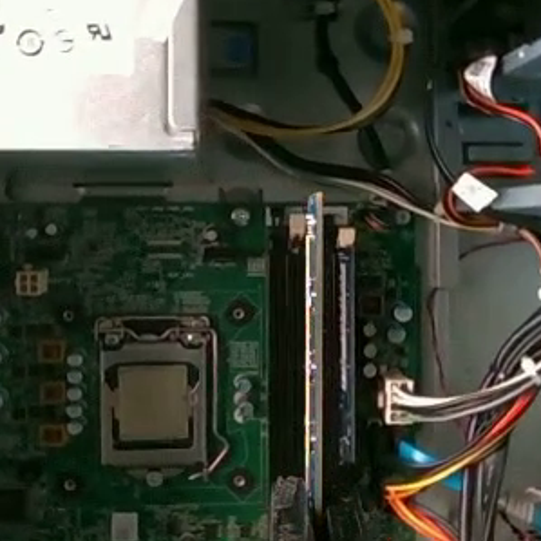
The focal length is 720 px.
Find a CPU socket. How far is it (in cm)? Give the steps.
Position in the image: (156, 359)
Opposite edges: (156, 317), (156, 467)
Size in the image = 467 - 317 = 150 px
Real size ≈ 6.6 cm
Depth = focal length · real size / size in the image = 720 · 6.6 / 150 = 31.7 cm
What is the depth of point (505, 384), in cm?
27.4
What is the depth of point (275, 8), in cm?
33.3
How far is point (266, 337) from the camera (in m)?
0.32
